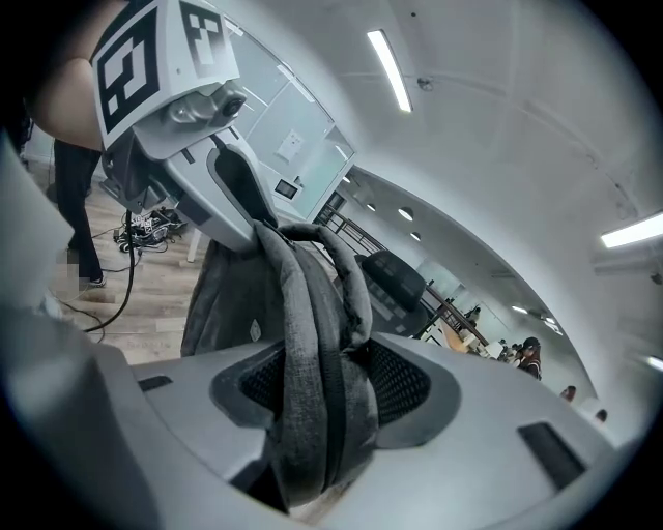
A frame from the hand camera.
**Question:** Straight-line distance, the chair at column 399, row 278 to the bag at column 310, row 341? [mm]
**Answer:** A straight line from the chair at column 399, row 278 to the bag at column 310, row 341 would be 716 mm long.

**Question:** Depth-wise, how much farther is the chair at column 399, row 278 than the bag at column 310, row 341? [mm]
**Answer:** Seen from the camera, the chair at column 399, row 278 lies further off than the bag at column 310, row 341 by about 633 mm.

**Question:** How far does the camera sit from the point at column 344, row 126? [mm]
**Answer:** The point at column 344, row 126 sits 2378 mm from the camera.

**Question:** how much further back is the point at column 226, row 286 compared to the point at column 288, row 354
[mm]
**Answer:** The depth of the point at column 226, row 286 exceeds that of the point at column 288, row 354 by 50 mm.

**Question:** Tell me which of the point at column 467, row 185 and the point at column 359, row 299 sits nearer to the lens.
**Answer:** Looking at the point at column 467, row 185 and the point at column 359, row 299, the camera sits closer to the point at column 359, row 299.

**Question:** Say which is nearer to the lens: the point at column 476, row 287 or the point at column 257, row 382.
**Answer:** Looking at the point at column 476, row 287 and the point at column 257, row 382, the camera sits closer to the point at column 257, row 382.

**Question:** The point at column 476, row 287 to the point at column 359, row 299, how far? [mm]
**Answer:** In the real scene, the point at column 476, row 287 and the point at column 359, row 299 are separated by 5972 mm, point to point.

